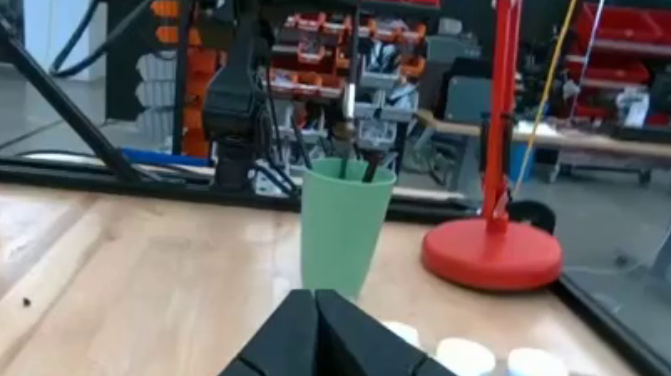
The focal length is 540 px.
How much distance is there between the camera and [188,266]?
1.790 feet

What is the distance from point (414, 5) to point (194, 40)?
0.988 m

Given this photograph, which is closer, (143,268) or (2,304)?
(2,304)

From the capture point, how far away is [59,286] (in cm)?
46.2

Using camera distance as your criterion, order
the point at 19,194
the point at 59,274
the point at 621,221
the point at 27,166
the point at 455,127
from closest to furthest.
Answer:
the point at 59,274 < the point at 19,194 < the point at 27,166 < the point at 455,127 < the point at 621,221

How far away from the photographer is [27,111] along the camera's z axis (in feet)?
11.593

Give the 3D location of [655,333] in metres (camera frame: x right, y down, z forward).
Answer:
(1.299, 0.604, 2.399)

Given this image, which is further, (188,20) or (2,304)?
(188,20)

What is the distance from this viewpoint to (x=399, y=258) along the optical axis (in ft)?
2.134

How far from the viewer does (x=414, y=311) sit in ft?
1.728

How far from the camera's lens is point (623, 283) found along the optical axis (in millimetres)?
2861

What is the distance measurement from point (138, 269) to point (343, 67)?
6.266ft

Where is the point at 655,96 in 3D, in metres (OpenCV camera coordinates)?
(1.441, -0.413, 2.735)

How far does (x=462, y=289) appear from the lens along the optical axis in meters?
0.589

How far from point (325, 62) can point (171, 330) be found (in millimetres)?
1990

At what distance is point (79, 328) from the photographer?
408 millimetres

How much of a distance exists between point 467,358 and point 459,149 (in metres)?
2.535

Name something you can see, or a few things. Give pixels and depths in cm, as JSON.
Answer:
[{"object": "cup", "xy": [343, 224], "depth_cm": 49.1}]
